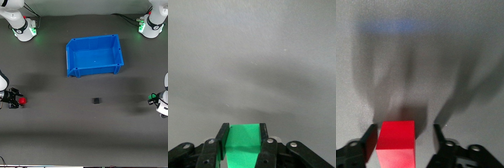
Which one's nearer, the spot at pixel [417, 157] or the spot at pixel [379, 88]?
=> spot at pixel [379, 88]
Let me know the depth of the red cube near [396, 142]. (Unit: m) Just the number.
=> 0.116
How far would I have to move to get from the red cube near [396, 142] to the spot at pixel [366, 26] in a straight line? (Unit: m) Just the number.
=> 0.098
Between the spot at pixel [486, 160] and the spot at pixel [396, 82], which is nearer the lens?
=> spot at pixel [486, 160]
